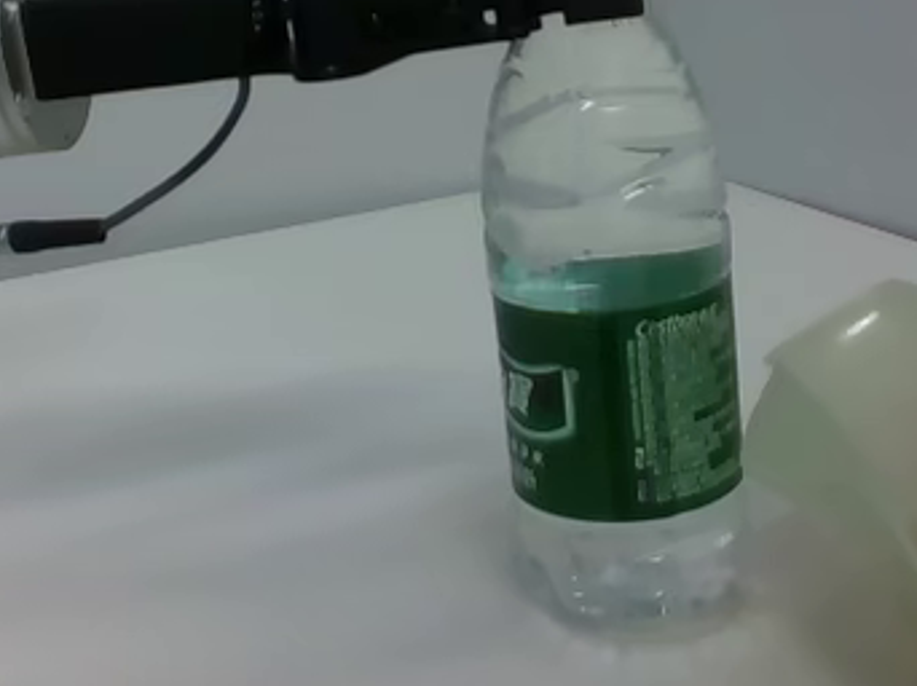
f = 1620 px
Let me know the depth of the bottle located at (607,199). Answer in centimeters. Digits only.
37.0
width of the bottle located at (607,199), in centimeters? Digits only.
5.4
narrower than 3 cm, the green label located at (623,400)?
no
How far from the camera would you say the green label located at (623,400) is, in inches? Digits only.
14.7
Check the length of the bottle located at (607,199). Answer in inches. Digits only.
5.6
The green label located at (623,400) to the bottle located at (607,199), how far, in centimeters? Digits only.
4.7
